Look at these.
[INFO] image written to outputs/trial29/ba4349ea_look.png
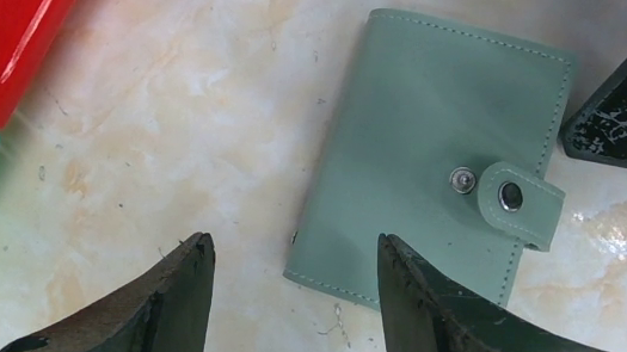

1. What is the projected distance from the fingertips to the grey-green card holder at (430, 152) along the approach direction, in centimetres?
around 4.2 cm
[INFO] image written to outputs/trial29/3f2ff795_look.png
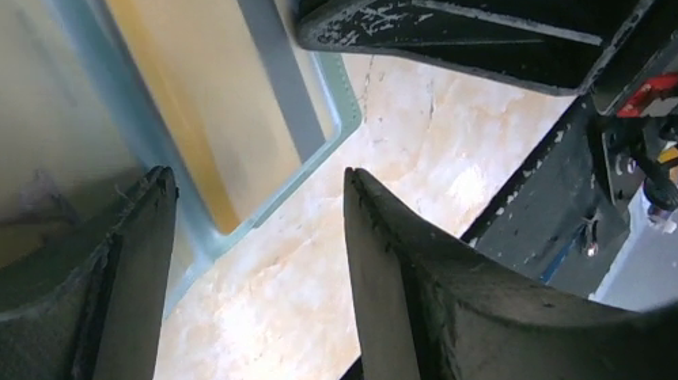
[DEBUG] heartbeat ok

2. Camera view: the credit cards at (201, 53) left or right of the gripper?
left
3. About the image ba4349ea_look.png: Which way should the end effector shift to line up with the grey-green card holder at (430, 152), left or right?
right
